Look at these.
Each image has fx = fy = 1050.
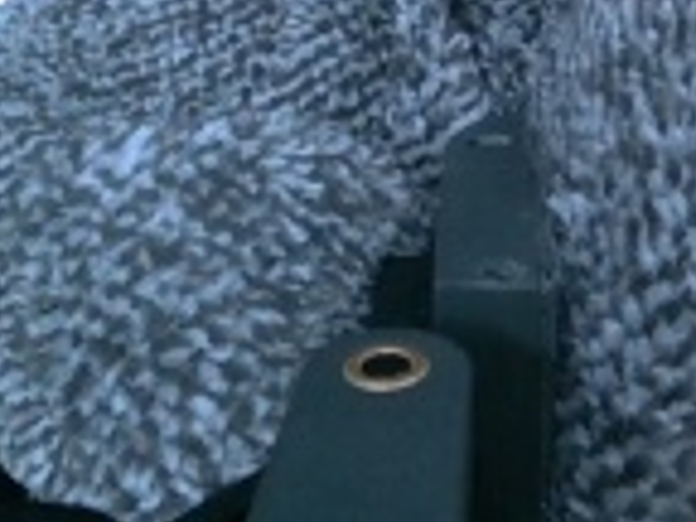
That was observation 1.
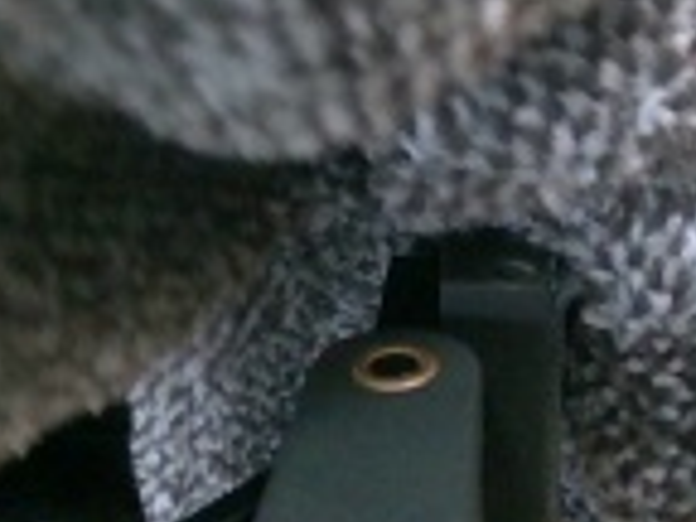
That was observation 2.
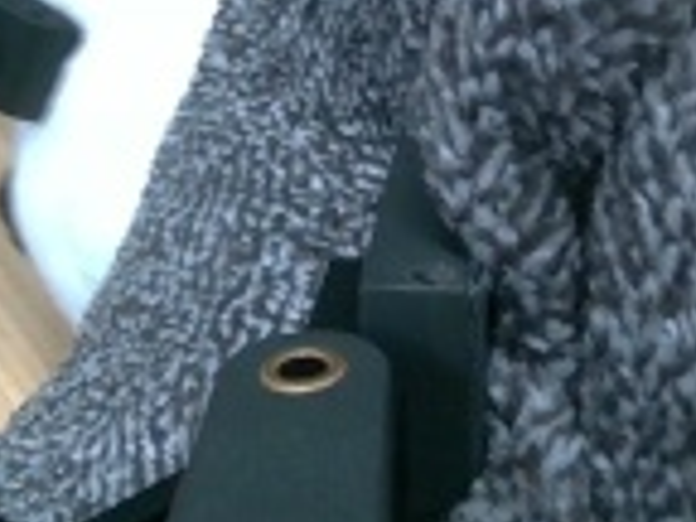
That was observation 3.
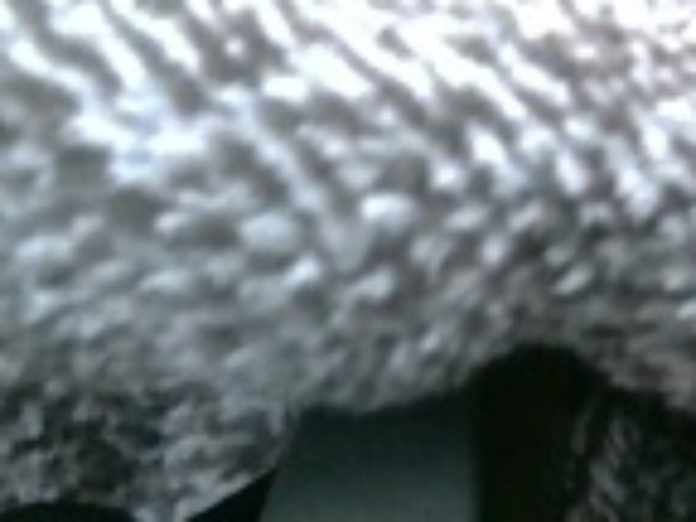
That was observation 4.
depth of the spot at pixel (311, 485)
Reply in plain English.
Around 64mm.
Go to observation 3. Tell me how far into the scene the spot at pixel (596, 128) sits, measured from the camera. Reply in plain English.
76mm.
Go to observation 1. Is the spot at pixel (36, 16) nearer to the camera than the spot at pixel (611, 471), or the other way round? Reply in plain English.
The closer one is the spot at pixel (611, 471).
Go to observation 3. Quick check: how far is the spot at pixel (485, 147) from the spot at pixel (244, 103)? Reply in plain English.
Looks like 41mm.
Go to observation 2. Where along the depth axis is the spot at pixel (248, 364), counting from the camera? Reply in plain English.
Around 95mm.
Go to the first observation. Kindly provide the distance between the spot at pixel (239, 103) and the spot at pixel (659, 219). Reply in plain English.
Best guess: 59mm.
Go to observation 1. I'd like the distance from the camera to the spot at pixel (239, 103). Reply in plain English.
Looks like 122mm.
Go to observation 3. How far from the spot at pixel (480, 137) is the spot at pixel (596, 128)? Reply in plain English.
roughly 9mm
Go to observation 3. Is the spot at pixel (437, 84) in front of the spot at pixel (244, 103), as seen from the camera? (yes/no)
yes
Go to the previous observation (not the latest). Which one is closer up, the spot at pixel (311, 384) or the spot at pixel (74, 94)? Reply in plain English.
The spot at pixel (311, 384) is closest.
